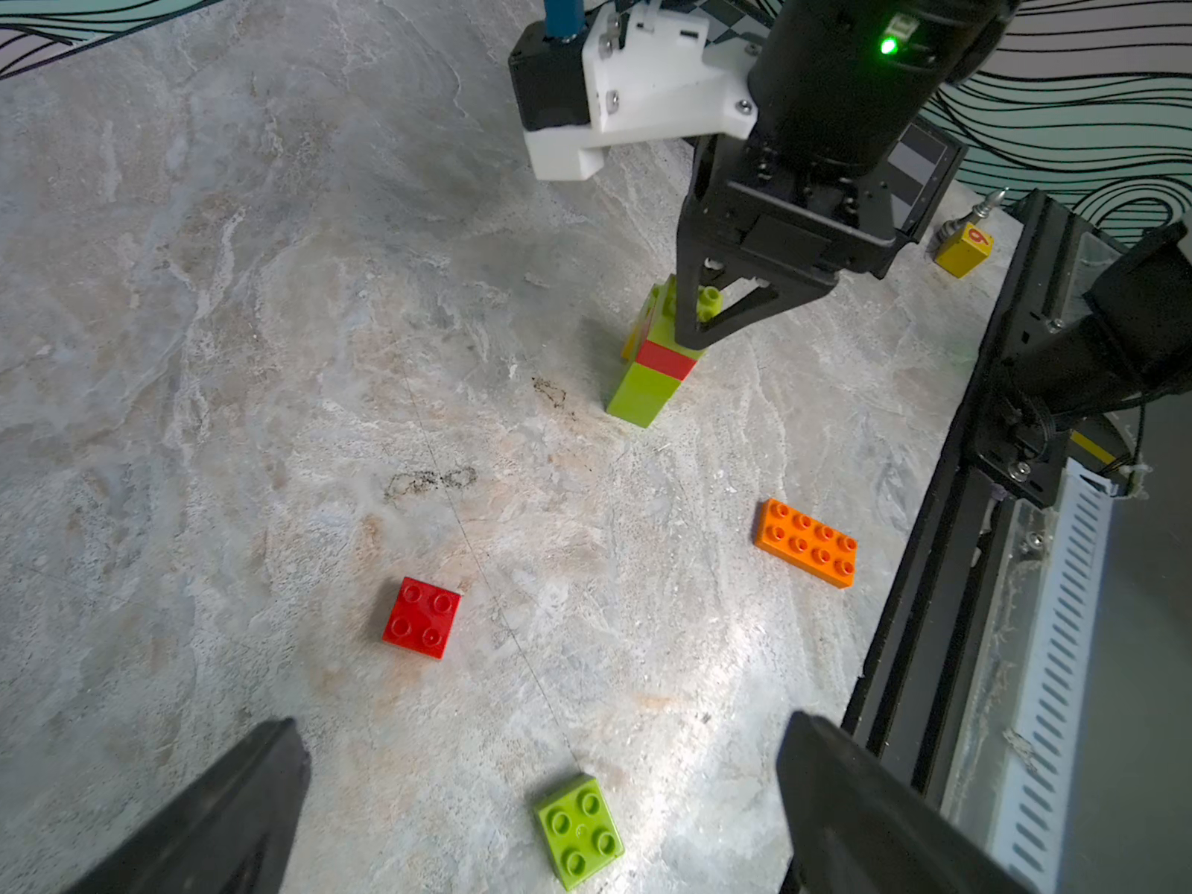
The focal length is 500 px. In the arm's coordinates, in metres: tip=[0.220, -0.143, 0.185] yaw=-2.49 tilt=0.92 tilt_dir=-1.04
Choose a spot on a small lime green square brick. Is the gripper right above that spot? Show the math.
Small lime green square brick: pixel (585, 845)
Where the gripper would land: (484, 720)
Error right in the picture ≈ 0.050 m
Error up in the picture ≈ -0.050 m
Picture right, in the arm's axes = (cos(yaw), sin(yaw)) = (cos(-2.49), sin(-2.49)) = (-0.795, -0.606)
Picture up, in the arm's axes = (-sin(yaw), cos(yaw)) = (0.606, -0.795)
Move = error right × picture right + error up × picture up = 0.050 × (-0.795, -0.606) + (-0.050) × (0.606, -0.795) = (-0.070, 0.009) m
Goal = tip + move = (0.220, -0.143) + (-0.070, 0.009) = (0.150, -0.134) m
Length of the move = √((-0.070)² + 0.009²) = 0.071 m
Lined up (within 0.02 m)? 0.071 ≥ 0.02, so no
